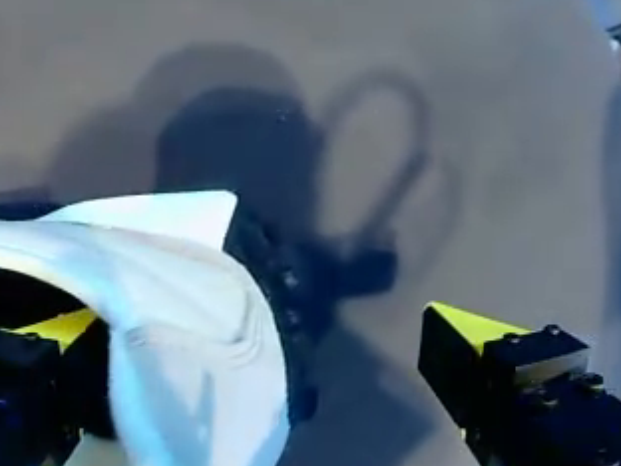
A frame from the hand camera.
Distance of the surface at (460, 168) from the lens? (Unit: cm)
Its depth is about 18.4 centimeters.
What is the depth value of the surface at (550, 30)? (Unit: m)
I'd say 0.185 meters.
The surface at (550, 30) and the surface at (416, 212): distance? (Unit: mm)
That's roughly 130 millimeters.
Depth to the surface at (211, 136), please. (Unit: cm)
The surface at (211, 136) sits about 16.2 centimeters away.
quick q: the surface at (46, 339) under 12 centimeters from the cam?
Yes.
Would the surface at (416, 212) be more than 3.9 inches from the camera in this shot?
Yes.
